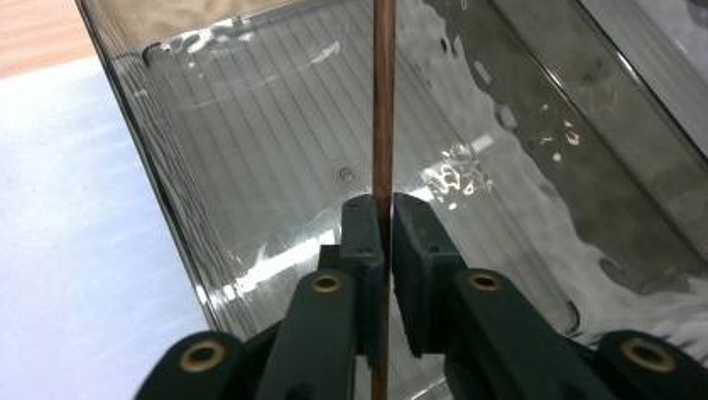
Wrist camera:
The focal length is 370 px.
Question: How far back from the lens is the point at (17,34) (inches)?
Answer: About 8.6 inches from the camera.

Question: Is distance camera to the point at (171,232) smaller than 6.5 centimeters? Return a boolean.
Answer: false

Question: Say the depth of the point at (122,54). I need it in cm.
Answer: Approximately 16.4 centimeters.

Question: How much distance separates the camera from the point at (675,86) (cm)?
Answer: 24.9 centimeters or so.

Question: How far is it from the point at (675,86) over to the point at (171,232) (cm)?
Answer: It comes to 31.9 centimeters.

